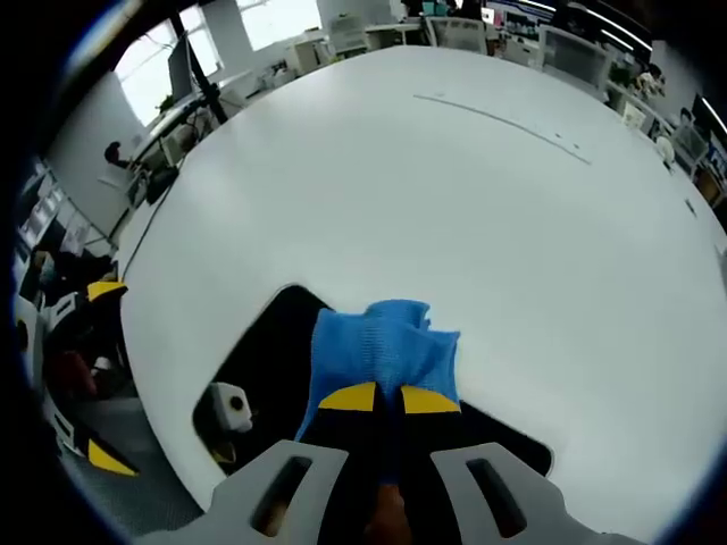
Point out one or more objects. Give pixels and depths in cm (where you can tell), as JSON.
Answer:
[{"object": "cloth", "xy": [381, 346], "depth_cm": 11.5}, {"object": "mirror", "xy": [267, 346]}]

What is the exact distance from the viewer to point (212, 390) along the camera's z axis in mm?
138

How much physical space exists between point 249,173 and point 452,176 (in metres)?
0.252

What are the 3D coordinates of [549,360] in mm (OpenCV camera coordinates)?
(115, 56, 124)

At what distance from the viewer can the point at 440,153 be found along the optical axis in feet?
0.739

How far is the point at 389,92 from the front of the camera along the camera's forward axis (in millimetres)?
329

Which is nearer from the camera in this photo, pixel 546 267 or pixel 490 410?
pixel 490 410

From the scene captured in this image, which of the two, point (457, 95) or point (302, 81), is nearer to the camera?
point (457, 95)

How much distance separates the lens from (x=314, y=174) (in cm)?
23.4

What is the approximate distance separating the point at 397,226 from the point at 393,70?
0.496m

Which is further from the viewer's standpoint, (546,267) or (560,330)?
(546,267)

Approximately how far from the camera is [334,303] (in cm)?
16.4

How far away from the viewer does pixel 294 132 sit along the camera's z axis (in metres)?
0.297

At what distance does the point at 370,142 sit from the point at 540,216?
199 millimetres

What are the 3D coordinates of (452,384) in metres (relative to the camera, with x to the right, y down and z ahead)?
(0.039, 0.056, 0.112)

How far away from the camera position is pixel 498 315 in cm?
14.5

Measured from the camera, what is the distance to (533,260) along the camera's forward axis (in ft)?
0.518

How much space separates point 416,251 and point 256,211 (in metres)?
0.171
